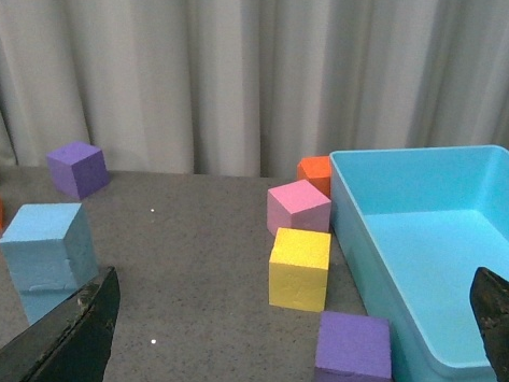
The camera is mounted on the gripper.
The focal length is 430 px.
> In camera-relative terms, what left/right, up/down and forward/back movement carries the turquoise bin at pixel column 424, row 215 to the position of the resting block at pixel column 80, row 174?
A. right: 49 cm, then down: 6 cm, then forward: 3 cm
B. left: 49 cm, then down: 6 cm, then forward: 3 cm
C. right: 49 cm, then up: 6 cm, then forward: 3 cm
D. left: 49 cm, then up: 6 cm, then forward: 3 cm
D. left: 49 cm, then up: 6 cm, then forward: 3 cm
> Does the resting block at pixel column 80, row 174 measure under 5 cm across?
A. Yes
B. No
B. No
